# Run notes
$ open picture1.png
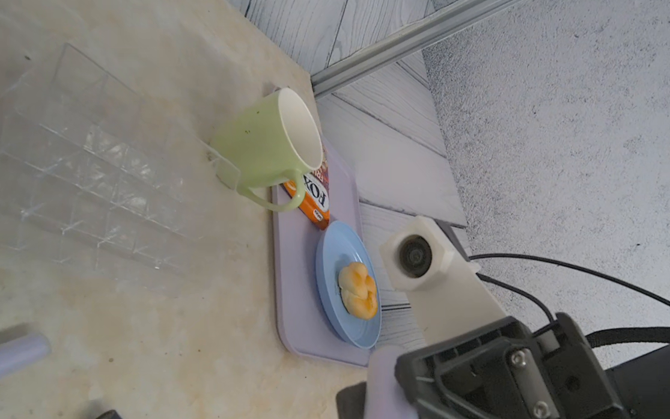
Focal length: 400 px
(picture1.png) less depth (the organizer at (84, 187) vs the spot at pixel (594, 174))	the organizer at (84, 187)
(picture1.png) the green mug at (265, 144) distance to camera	43.8 cm
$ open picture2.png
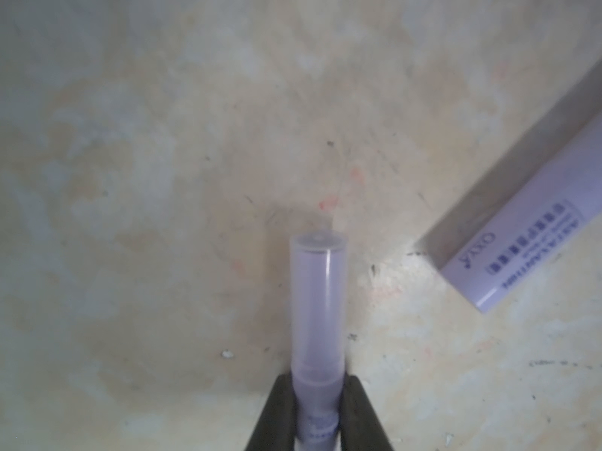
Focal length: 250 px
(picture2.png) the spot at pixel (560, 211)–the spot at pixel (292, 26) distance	8.0 cm
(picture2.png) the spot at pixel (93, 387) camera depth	8.8 cm
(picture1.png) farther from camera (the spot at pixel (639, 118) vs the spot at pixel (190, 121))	the spot at pixel (639, 118)
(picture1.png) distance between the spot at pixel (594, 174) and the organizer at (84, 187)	73.8 cm
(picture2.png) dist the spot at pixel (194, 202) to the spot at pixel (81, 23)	4.2 cm
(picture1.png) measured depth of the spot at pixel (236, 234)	47.6 cm
